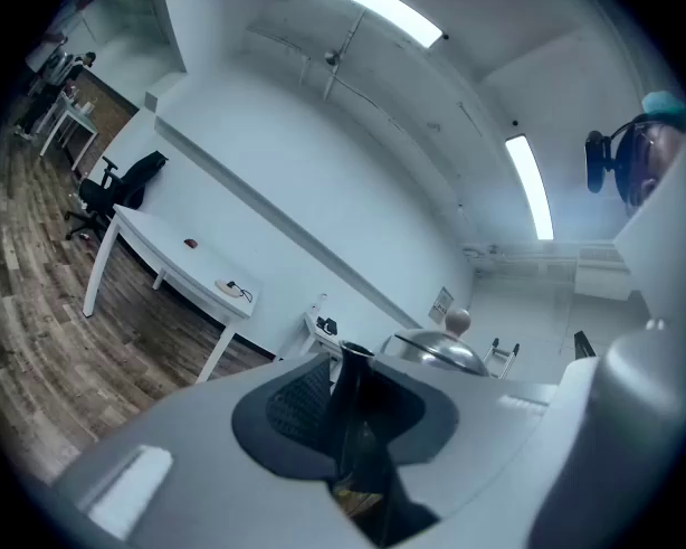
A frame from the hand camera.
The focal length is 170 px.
- What's the distance to pixel [326, 240] from the camera position?
- 1.78 m
- Relative to the camera, is pixel [467, 141] farther off than pixel [331, 117]?
- no
- What's the as-the-crow-flies distance from pixel [326, 240] to pixel [359, 331]?
- 1.23 m
- Pixel [457, 213] from pixel [417, 296], distance?
- 1.40 m
- how far away is pixel [359, 331] from the camera in this shot
- 2.15 m
- So how far is pixel [467, 141] from pixel [381, 244]?
- 1.65 m
- What's the camera's distance to pixel [417, 296]?
- 2.28 m
